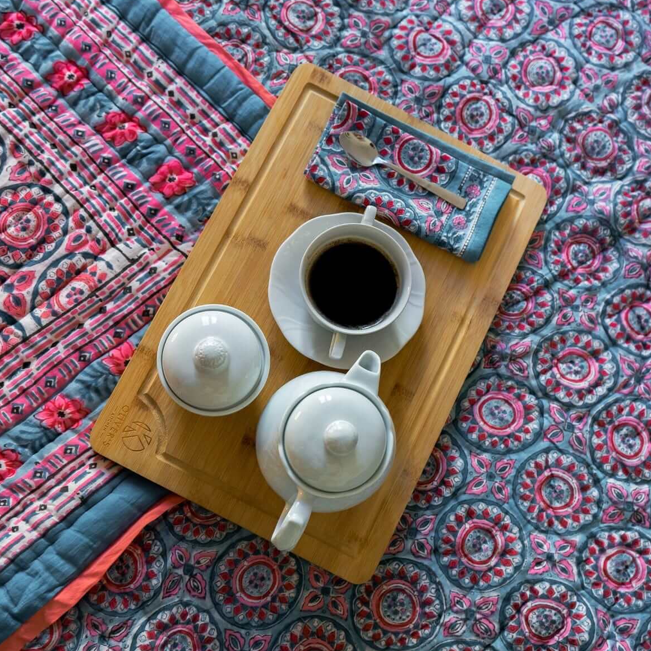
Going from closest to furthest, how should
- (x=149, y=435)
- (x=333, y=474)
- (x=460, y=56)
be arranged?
1. (x=333, y=474)
2. (x=149, y=435)
3. (x=460, y=56)

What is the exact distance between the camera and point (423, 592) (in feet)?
2.76

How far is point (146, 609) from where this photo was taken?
81 cm

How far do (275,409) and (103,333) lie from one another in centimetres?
33

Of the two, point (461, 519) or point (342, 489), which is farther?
point (461, 519)

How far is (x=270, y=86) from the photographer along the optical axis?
37.3 inches

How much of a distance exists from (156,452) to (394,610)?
15.1 inches

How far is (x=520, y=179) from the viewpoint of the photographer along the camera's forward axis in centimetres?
83

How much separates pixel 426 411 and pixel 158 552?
403mm

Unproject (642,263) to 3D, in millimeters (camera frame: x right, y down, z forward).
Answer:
(467, -92, 913)

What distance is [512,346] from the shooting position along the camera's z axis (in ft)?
2.92

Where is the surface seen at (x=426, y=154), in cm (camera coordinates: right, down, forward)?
(13, -22, 81)

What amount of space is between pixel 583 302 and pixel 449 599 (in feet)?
1.51

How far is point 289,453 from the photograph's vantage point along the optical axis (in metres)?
0.62

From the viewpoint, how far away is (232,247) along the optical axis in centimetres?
79

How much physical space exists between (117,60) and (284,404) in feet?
1.94

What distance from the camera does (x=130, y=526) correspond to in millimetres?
811

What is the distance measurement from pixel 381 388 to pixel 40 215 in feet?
1.77

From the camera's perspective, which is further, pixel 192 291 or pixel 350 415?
pixel 192 291

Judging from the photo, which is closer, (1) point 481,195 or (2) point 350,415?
(2) point 350,415

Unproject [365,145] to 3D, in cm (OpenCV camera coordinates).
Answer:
(5, -23, 80)

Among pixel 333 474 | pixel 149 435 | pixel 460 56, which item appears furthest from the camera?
pixel 460 56

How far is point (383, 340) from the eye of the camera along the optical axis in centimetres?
74
